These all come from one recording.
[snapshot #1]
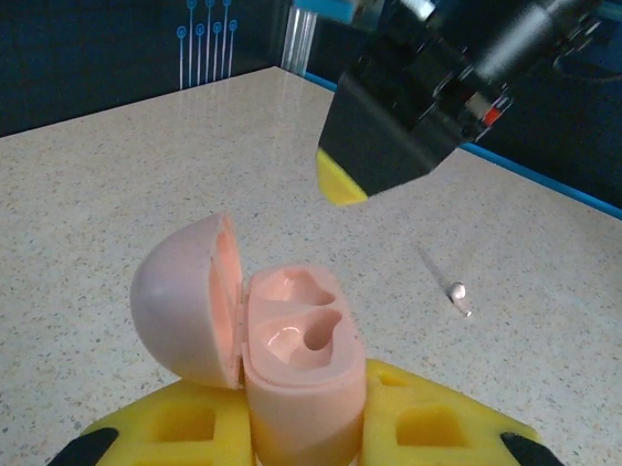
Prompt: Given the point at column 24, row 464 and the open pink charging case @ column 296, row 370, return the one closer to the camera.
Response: the open pink charging case @ column 296, row 370

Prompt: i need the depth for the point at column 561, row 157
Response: 68.1 cm

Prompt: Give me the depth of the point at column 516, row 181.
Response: 64.9 cm

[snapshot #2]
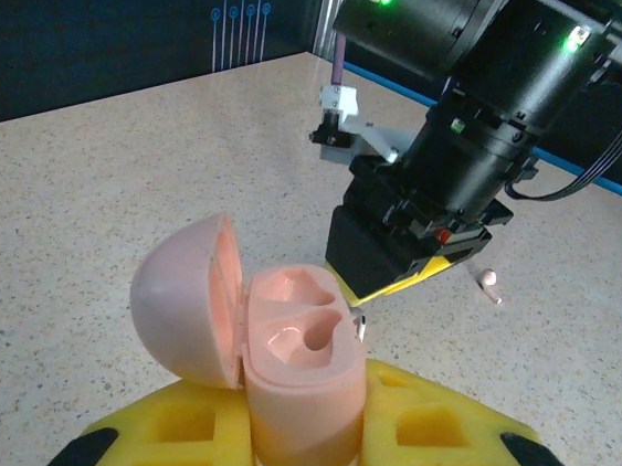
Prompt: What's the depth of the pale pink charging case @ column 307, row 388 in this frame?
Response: 6.3 cm

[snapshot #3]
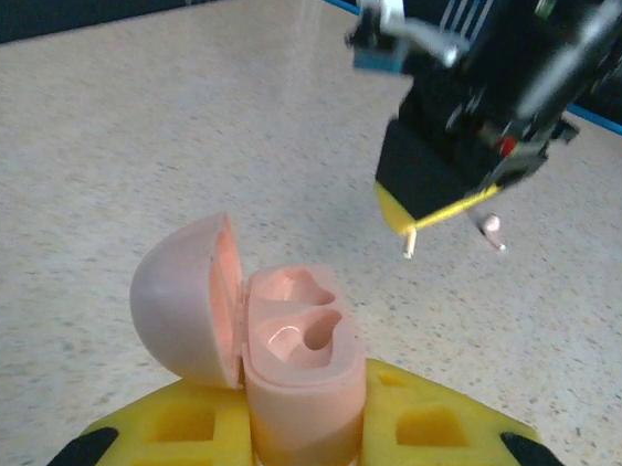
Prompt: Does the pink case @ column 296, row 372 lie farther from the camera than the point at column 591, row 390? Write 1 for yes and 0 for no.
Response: 0

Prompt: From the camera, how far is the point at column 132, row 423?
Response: 6.4 cm

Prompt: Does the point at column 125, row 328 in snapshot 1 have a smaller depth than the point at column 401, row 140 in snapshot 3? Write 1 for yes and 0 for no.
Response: 0

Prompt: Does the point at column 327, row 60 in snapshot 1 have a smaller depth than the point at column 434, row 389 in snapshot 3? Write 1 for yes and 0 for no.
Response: 0

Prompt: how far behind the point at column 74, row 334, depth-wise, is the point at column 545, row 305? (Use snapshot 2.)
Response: 11.5 cm

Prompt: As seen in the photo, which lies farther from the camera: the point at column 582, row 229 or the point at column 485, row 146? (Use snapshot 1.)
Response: the point at column 485, row 146

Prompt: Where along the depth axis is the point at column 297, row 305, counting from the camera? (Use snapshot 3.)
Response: 8.4 cm

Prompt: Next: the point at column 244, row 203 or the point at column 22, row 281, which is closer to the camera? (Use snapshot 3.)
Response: the point at column 22, row 281

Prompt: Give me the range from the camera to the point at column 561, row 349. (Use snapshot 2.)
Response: 36.7 cm

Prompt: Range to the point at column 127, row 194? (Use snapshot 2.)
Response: 41.0 cm

